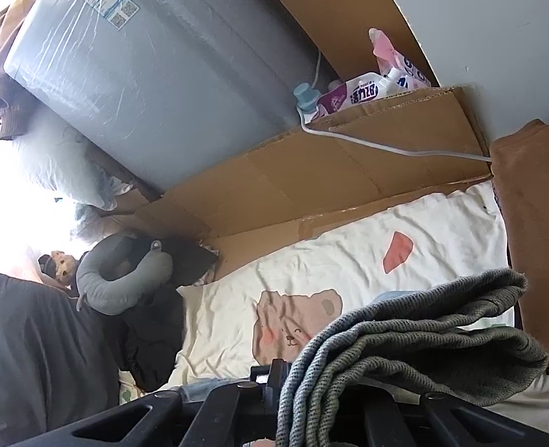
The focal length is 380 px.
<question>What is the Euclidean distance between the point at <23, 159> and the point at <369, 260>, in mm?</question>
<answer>Roughly 904 mm in a straight line.</answer>
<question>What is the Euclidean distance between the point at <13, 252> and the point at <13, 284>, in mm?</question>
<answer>Roughly 99 mm in a straight line.</answer>
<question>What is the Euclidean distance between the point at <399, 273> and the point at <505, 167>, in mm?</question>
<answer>Roughly 272 mm in a straight line.</answer>
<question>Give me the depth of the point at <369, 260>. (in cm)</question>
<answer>The depth is 69.7 cm.</answer>
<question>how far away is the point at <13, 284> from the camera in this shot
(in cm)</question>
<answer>Maybe 86.8 cm.</answer>
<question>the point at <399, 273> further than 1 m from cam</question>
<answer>no</answer>
